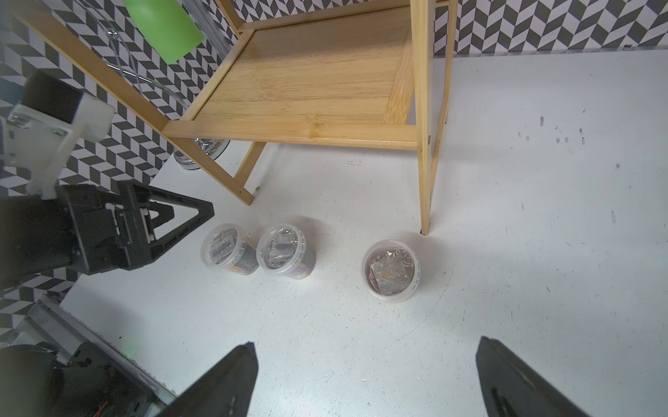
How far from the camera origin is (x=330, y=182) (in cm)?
41.9

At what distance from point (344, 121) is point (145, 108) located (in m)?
0.25

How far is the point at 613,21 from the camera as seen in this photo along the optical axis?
393 mm

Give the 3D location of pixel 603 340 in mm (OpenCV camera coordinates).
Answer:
(264, 120, 244)

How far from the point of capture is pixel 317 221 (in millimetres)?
390

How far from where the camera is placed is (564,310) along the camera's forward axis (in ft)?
0.86

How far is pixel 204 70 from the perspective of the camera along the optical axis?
0.71 m

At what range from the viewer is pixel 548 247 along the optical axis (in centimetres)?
29.5

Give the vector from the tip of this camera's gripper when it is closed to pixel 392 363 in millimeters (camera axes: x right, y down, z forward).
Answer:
(47, 111, 184)

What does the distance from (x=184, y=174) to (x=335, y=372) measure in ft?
1.69

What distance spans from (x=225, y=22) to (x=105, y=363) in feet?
2.69

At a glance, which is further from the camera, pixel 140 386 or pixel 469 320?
pixel 140 386

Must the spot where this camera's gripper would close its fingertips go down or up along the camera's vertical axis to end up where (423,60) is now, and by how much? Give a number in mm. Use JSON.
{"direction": "up", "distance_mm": 138}

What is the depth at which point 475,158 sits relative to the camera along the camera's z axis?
1.228 ft

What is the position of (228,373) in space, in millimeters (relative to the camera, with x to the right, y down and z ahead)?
(-40, 46, 74)

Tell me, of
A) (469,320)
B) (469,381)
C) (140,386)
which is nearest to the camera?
(469,381)

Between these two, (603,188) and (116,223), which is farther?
(603,188)

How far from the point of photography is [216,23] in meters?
0.70

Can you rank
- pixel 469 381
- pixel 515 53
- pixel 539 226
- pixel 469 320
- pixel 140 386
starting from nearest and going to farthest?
pixel 469 381 → pixel 469 320 → pixel 539 226 → pixel 140 386 → pixel 515 53

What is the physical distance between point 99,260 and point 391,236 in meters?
0.31

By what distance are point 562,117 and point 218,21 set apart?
2.934 feet

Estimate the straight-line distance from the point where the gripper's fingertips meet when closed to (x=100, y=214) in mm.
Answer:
222

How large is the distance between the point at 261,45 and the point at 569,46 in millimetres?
555

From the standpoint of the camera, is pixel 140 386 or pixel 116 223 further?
pixel 140 386

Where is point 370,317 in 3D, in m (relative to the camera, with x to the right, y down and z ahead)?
(0.023, 0.122, 0.307)

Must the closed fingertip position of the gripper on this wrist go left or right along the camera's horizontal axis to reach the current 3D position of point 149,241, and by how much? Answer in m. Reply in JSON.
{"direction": "left", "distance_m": 0.182}

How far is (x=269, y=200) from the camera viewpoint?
43.6cm
